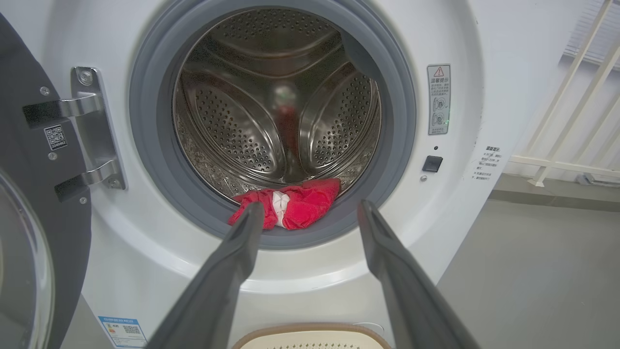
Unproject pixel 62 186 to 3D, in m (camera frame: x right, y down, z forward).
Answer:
(-0.244, -0.001, 0.220)

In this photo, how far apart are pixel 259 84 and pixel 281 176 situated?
249 millimetres

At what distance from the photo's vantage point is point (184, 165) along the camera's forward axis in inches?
13.16

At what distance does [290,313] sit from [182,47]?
16.64 inches

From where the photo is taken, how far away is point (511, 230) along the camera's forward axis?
1.08 m

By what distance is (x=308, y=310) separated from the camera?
1.376 ft

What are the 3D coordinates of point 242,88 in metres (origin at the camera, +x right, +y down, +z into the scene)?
(-0.167, -0.243, 0.575)

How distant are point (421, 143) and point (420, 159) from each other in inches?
0.88

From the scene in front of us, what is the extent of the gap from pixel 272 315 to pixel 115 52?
1.411 feet

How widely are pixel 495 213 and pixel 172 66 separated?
4.871 ft

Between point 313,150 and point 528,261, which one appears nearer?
point 313,150

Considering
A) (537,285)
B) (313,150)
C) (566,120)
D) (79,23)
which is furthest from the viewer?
(566,120)

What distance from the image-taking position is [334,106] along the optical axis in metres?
0.59

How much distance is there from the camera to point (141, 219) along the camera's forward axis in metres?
0.32

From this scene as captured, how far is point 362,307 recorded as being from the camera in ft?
1.41

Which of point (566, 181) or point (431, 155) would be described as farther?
point (566, 181)

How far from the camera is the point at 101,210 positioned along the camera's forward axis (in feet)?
0.95

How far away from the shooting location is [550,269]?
861 mm

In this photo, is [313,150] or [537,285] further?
[537,285]

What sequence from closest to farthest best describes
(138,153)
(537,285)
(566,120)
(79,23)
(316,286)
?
(79,23) → (138,153) → (316,286) → (537,285) → (566,120)

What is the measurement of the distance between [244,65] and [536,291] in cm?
113.6

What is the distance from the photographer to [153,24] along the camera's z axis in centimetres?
21.5

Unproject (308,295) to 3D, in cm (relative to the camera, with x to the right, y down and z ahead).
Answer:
(-0.3, 18.3, 39.6)
